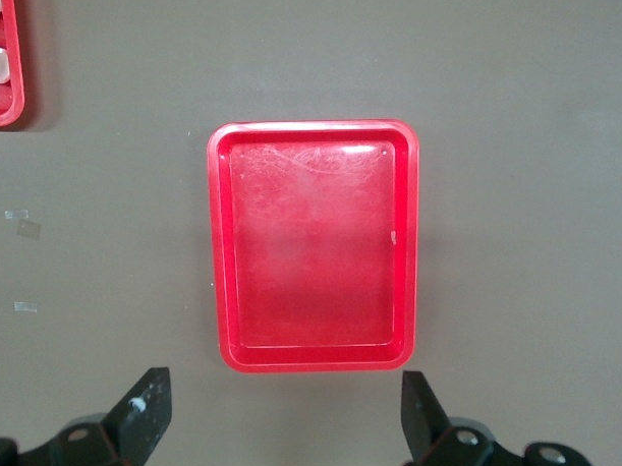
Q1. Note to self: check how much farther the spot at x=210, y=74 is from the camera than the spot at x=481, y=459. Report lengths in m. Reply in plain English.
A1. With the spot at x=481, y=459 set to zero depth, the spot at x=210, y=74 sits at 0.413 m.

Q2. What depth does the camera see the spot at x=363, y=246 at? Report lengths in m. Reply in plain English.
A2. Along the camera's viewing axis, the spot at x=363, y=246 is 0.541 m out.

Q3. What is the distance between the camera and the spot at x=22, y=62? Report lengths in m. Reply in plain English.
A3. From the viewpoint of this photo, the spot at x=22, y=62 is 0.508 m away.

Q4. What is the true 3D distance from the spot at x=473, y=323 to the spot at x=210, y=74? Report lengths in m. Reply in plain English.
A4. A straight line from the spot at x=473, y=323 to the spot at x=210, y=74 would be 0.495 m long.

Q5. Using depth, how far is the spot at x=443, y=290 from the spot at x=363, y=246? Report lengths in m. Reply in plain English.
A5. A string stretched from the spot at x=443, y=290 to the spot at x=363, y=246 would measure 0.130 m.

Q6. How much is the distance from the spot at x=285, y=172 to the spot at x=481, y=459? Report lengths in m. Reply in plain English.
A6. The distance separating the spot at x=285, y=172 and the spot at x=481, y=459 is roughly 0.458 m.

